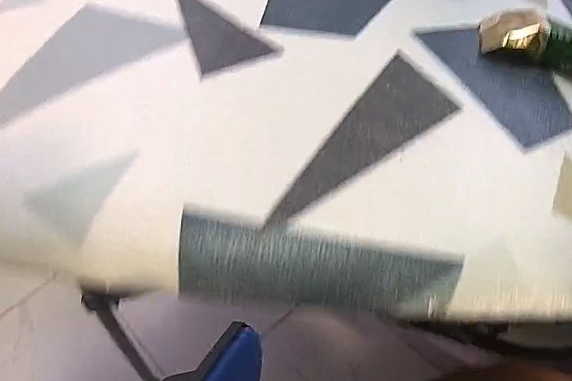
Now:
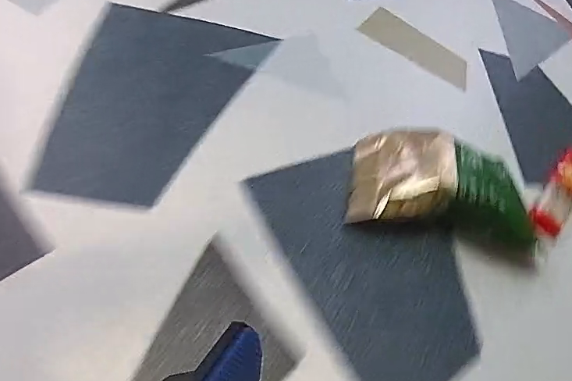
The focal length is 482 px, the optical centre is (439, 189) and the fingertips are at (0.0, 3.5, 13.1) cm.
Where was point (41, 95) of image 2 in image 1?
out of view
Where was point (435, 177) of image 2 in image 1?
[536, 26]
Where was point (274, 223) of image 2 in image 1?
[435, 50]
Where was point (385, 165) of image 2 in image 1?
[503, 22]
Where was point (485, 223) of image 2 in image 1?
[571, 59]
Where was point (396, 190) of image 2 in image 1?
[512, 33]
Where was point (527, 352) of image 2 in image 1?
out of view
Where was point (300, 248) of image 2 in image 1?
[453, 62]
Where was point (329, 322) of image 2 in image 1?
[478, 95]
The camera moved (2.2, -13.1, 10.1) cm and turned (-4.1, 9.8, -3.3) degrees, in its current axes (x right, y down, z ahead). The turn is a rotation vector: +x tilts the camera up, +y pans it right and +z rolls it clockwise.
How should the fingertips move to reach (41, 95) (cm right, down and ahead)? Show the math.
In image 1: out of view, so can't triangulate
Depth ≈ 17.5 cm
Right of the camera ≈ -19.8 cm
Down from the camera ≈ -4.7 cm
From the fingertips = (right, down, depth) − fingertips = (-19.8, -4.7, 17.5) − (0.0, 3.5, 13.1) = (-19.8, -8.2, 4.4) cm
Would closing now pinch that exact spot? no
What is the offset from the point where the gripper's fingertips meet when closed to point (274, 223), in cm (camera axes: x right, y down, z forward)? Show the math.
In image 1: (435, 50)
Lens distortion: small
Corrected for the turn = (435, 50) rotated by (4.1, -9.8, 3.3) degrees = (360, 7)
Parallax in y = 7 − 223 = -216 px
Pixels from centre = 7 − 189 = -182 px
Depth = (focal length × move down − pixels from centre × move ahead) / parallax = (482 × (-13.1) − (-182) × 10.1) / (-216) = (-6314.2 − (-1838.2)) / (-216) = -4476 / (-216) = 20.7 cm
Right of the camera ≈ -7.4 cm
Down from the camera ≈ 1.6 cm
From the fingertips = (right, down, depth) − fingertips = (-7.4, 1.6, 20.7) − (0.0, 3.5, 13.1) = (-7.4, -1.9, 7.6) cm
Would closing now pinch that exact spot? no
